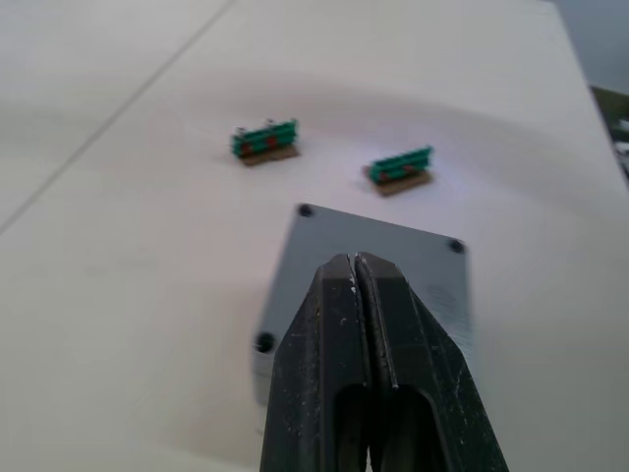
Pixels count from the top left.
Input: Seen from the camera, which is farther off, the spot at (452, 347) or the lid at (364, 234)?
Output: The lid at (364, 234)
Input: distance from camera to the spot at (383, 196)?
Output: 10.8 in
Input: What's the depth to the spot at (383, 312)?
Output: 2.6 in
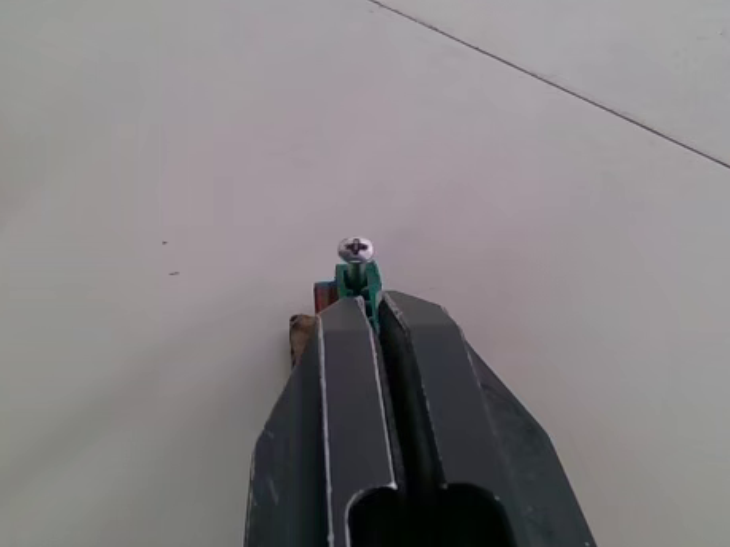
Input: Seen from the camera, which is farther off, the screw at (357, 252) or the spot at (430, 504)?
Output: The screw at (357, 252)
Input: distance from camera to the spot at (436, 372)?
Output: 2.7 in
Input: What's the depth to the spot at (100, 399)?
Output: 4.7 in
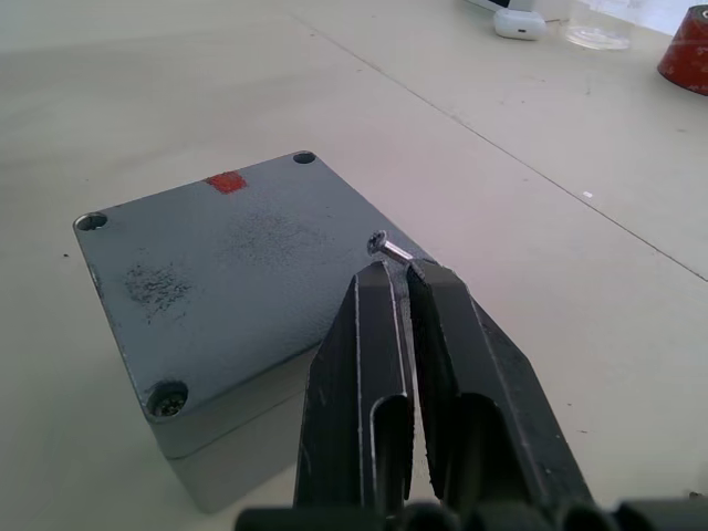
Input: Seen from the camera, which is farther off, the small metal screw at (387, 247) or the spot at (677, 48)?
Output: The spot at (677, 48)
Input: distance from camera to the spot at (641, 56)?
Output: 16.9 in
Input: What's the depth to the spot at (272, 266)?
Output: 4.4 in
